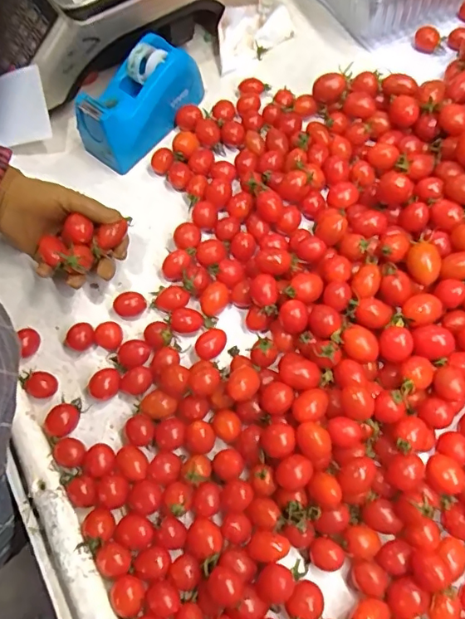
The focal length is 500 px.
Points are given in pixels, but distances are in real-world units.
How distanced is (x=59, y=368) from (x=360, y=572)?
30.6cm

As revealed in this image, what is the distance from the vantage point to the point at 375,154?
1.636ft

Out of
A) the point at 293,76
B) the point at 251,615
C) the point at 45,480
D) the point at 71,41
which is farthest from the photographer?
the point at 293,76

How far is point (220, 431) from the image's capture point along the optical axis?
413 mm

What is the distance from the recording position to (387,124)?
519 mm

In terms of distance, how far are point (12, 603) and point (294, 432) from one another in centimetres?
105.5

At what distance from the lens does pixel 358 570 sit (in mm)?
371

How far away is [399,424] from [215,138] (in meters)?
0.342

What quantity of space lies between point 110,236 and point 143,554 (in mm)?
267

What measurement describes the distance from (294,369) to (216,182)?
0.214m

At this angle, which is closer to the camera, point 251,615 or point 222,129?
point 251,615

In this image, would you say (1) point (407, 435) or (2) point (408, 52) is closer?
(1) point (407, 435)

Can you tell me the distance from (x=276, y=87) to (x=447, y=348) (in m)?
0.345

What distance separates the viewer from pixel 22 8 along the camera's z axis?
0.524 metres

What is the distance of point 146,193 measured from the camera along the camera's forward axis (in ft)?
1.741

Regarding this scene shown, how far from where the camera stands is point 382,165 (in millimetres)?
495

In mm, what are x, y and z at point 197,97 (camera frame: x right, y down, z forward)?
(-39, -236, 554)

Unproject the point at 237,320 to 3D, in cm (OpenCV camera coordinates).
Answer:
(0.5, 1.1, 47.1)

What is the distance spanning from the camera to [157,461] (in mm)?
407

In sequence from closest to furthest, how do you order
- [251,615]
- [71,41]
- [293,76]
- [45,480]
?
[251,615], [45,480], [71,41], [293,76]

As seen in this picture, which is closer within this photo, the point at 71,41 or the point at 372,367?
the point at 372,367

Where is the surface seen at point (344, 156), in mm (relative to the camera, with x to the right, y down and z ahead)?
(115, -157, 510)

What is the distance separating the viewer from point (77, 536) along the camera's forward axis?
383 millimetres
